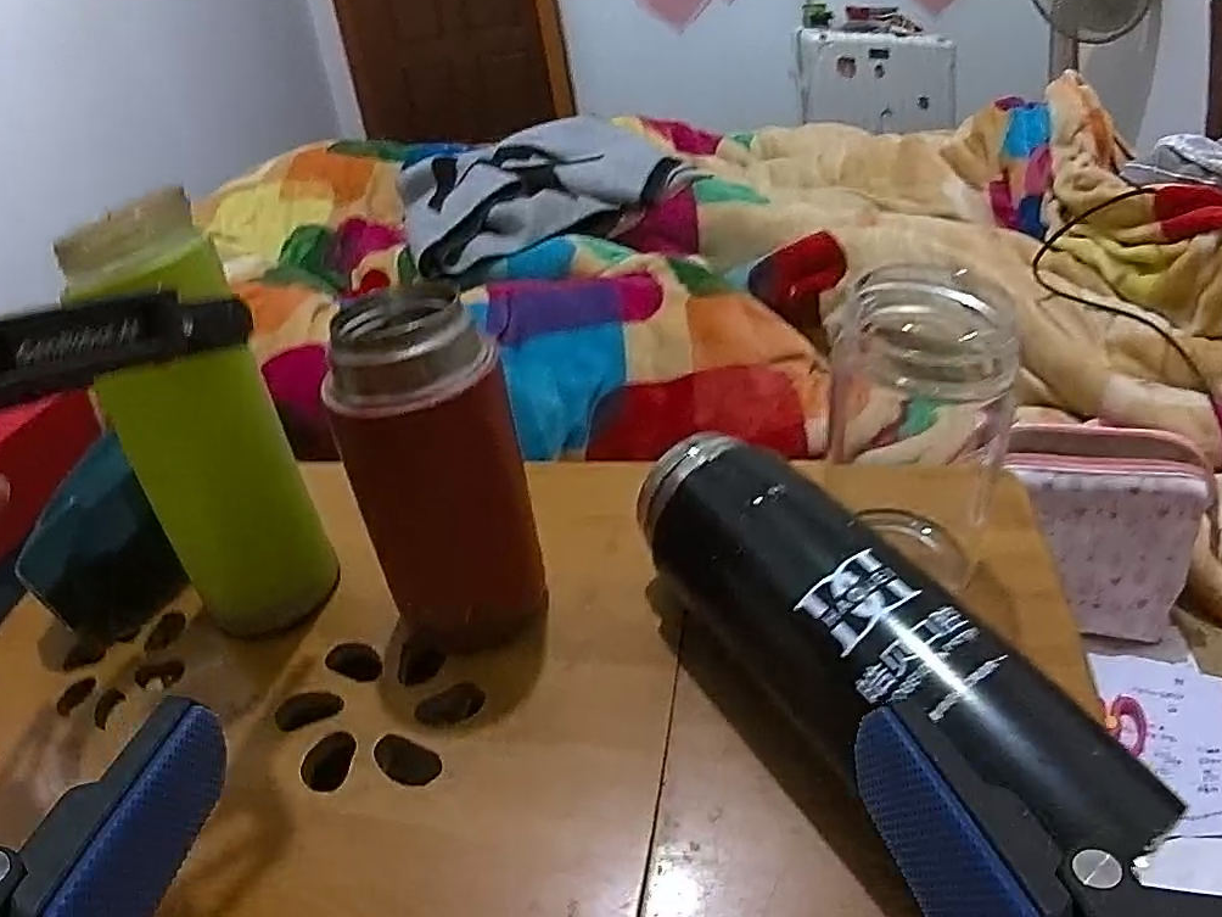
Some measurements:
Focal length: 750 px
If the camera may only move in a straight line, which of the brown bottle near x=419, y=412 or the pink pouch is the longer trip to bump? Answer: The pink pouch
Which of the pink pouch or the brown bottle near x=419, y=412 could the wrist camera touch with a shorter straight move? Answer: The brown bottle
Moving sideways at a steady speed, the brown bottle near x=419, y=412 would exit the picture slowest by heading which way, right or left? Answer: Right
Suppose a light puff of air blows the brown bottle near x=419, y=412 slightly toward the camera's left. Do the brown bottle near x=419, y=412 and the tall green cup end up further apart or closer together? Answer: Closer together
